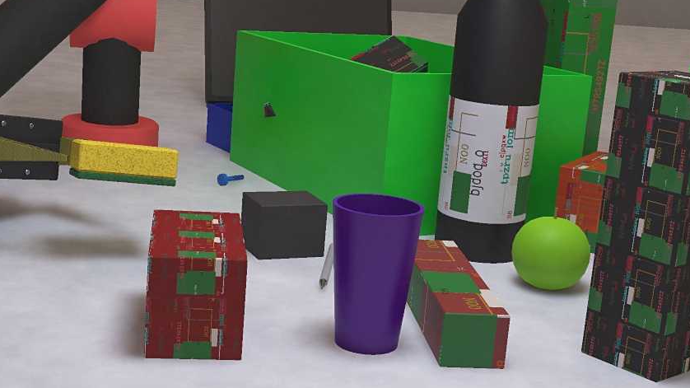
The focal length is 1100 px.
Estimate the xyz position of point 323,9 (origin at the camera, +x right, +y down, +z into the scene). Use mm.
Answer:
(-38, -322, 1912)

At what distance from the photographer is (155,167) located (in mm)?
949

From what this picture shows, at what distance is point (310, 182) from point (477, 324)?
48.7 centimetres

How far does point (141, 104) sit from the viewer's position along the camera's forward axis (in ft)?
5.982

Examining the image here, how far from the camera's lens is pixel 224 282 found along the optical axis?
2.494 ft

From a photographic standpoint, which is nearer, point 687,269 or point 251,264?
point 687,269

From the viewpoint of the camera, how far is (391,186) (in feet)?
3.653

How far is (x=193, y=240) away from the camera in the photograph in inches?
31.23

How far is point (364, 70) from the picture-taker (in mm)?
1130

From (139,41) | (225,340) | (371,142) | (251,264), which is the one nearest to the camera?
(225,340)

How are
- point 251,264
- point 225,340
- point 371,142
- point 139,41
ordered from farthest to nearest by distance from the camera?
point 139,41
point 371,142
point 251,264
point 225,340

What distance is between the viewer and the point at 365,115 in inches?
44.53

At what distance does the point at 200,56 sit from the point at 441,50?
3.964ft

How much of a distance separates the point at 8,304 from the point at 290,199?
0.953 ft

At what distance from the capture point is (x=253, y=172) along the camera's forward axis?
4.521 ft

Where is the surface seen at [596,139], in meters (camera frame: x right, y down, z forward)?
(0.301, -0.065, 1.311)

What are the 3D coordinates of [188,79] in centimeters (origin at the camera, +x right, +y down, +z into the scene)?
(-30.7, -22.5, 216.1)

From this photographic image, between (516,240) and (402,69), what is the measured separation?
17.18 inches

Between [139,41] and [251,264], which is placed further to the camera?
[139,41]

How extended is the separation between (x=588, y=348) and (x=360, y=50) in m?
0.740

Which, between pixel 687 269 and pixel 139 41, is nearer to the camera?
pixel 687 269

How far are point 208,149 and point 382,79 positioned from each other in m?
0.461

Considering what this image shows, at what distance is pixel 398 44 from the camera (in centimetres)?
140.4
